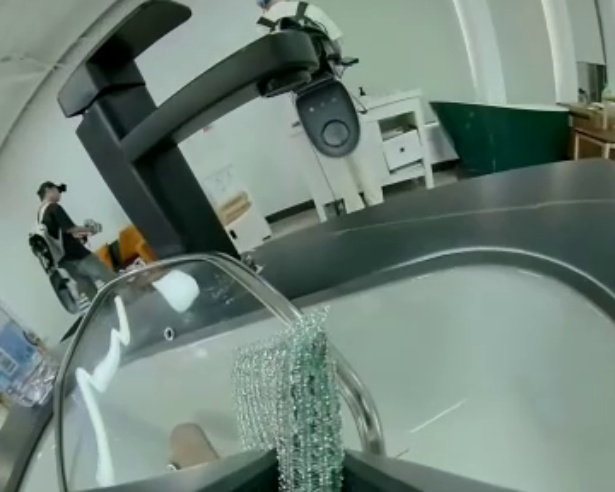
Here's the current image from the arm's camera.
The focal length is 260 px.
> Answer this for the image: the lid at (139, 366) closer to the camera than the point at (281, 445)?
no
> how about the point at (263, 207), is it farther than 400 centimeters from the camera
no
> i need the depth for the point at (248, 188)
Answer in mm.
2538 millimeters
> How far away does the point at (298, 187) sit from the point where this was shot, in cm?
253.6 centimeters
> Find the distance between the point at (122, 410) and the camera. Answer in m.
0.184 meters
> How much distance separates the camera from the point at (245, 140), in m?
2.360 meters
